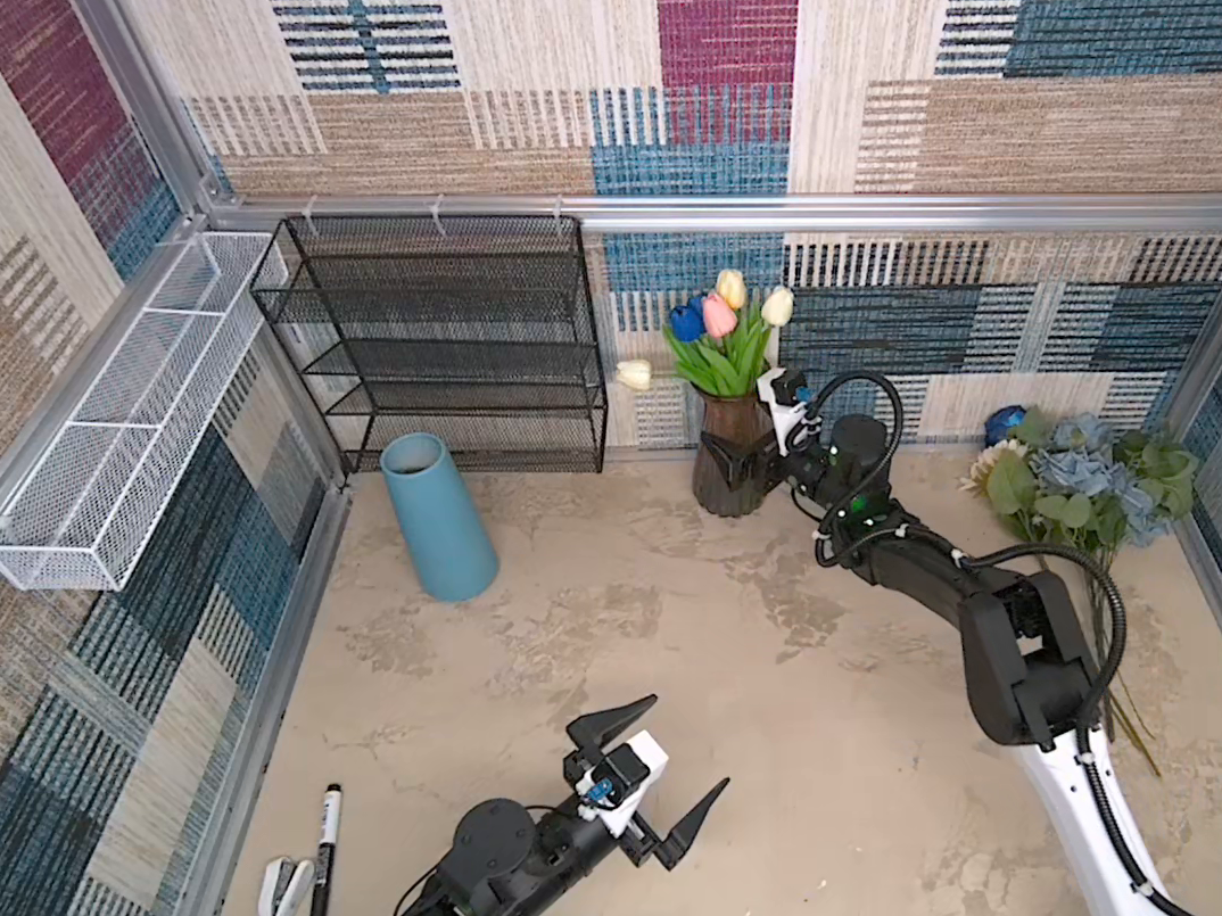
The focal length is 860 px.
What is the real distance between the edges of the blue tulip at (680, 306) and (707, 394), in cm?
11.1
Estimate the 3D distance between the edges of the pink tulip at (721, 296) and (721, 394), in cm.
11.7
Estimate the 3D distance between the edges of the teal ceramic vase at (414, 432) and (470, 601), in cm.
23.3
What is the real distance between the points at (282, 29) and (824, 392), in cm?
63.0
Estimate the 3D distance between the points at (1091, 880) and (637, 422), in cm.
81.2
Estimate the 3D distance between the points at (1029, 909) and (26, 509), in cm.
94.1
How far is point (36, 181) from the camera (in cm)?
73.3
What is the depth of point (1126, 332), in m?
1.149
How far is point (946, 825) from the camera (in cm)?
89.5
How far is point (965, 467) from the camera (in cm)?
119.8
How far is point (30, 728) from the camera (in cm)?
71.1
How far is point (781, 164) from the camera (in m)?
0.951
